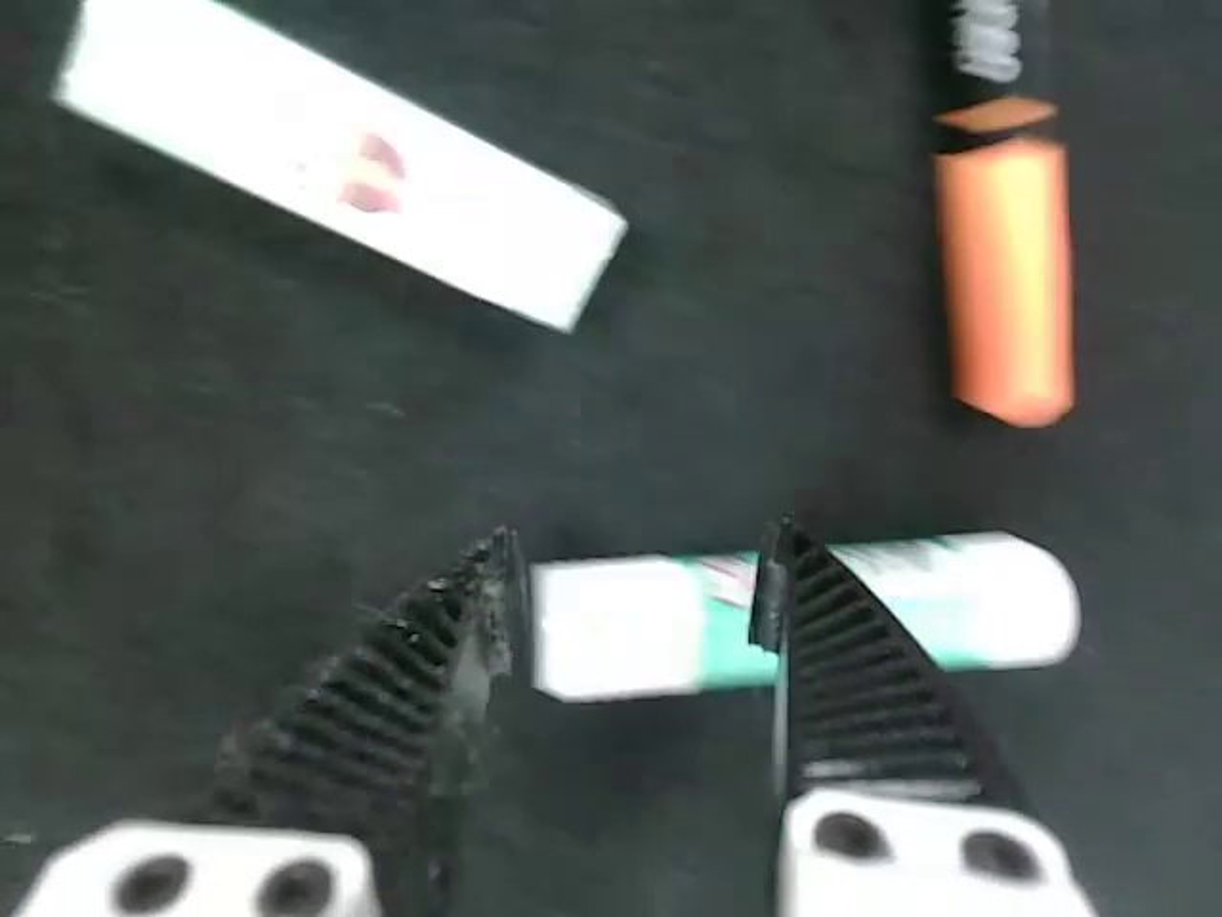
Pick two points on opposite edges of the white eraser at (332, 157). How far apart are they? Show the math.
True span ≈ 1.9 cm
Edge pixels: (305, 218), (369, 79)
Span in the image = √((369 − 305)² + (218 − 79)²) = 153 px
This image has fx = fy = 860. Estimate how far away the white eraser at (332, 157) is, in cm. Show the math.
Depth = focal length × true span ÷ span in the image = 860 × 1.9 ÷ 153 = 10.7 cm
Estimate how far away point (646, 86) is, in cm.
12.0
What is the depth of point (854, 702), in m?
0.096
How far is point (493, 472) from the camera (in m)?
0.138
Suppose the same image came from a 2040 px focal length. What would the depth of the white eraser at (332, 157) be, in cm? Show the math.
Depth = focal length × true span ÷ span in the image = 2040 × 1.9 ÷ 153 = 25.3 cm
